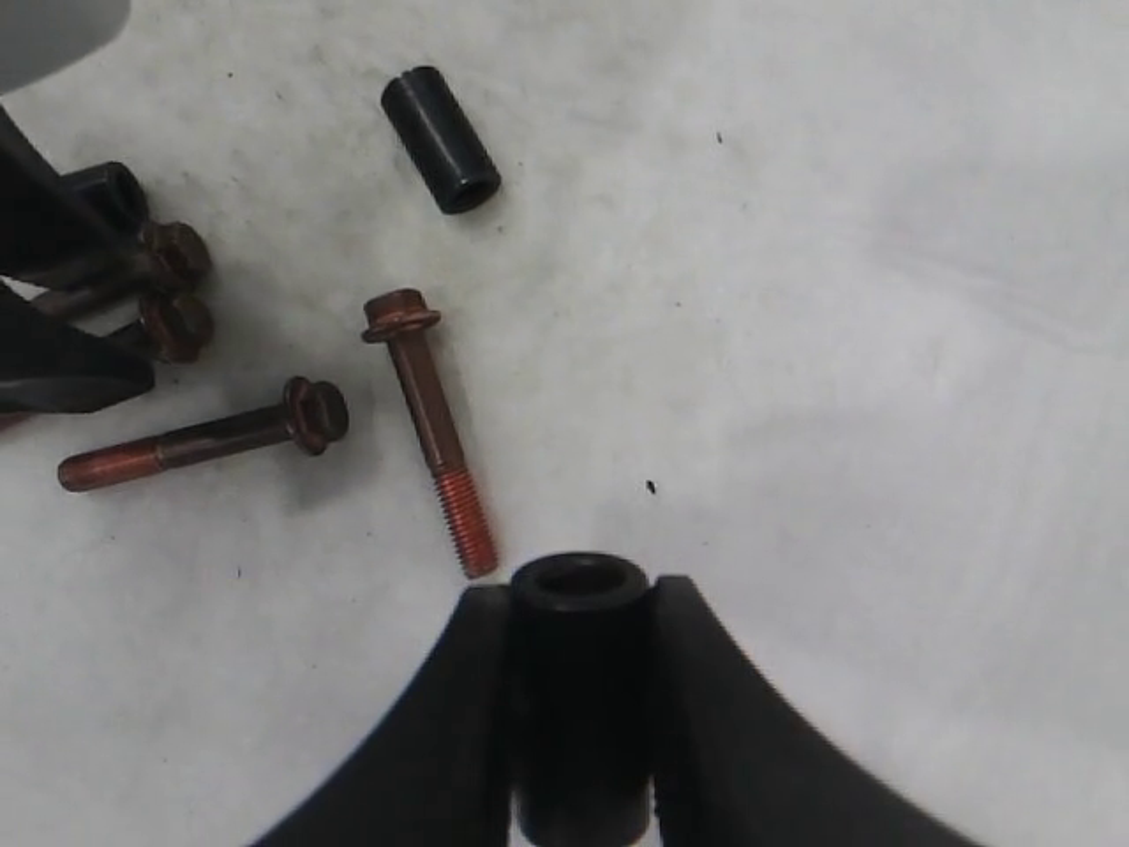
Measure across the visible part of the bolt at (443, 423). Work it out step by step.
Actual size ≈ 6.2 cm
Opposite edges: (387, 294), (490, 529)
Apparent size = sqrt((490 - 387)^2 + (529 - 294)^2) = 257 px
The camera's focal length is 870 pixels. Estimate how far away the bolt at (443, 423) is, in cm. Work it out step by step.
Distance from the camera = focal length * actual size / apparent size = 870 * 6.2 / 257 = 21.0 cm
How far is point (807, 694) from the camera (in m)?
0.206
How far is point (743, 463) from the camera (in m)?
0.210
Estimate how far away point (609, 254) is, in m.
0.216
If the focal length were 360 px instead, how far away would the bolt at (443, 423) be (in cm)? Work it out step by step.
Distance from the camera = focal length * actual size / apparent size = 360 * 6.2 / 257 = 8.7 cm
